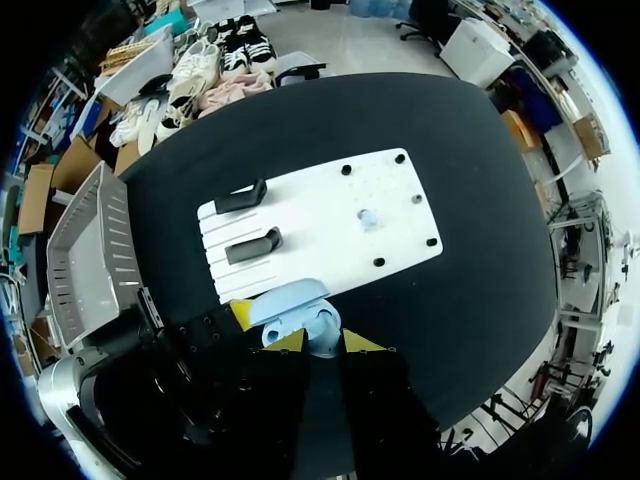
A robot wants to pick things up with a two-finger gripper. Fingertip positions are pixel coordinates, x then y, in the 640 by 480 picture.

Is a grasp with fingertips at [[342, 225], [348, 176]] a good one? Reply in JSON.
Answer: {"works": false, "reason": "misses"}

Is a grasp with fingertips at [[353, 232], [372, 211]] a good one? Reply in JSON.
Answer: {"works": true}

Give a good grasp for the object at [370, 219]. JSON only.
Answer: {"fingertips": [[361, 234], [365, 207]]}

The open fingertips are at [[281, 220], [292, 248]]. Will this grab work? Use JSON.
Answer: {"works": false, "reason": "blocked"}

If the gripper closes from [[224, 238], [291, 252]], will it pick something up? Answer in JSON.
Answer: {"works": false, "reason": "slips"}

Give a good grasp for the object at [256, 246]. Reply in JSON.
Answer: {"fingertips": [[226, 261], [288, 228]]}

